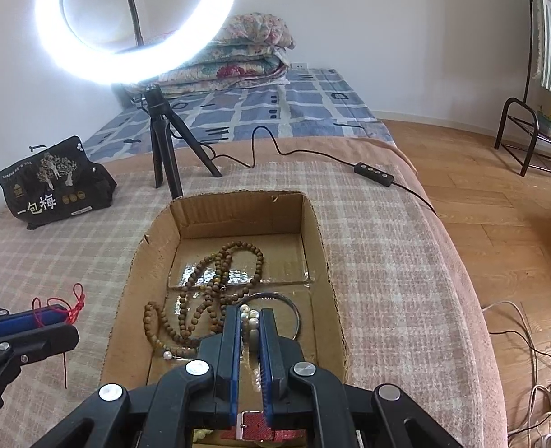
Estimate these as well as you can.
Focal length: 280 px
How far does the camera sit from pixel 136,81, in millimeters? Depth: 292 mm.
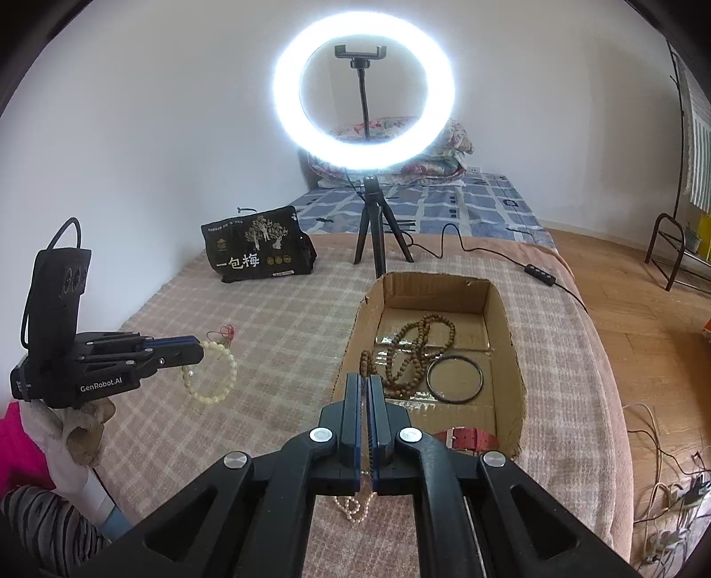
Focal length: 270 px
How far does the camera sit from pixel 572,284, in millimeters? Depth: 427 mm.
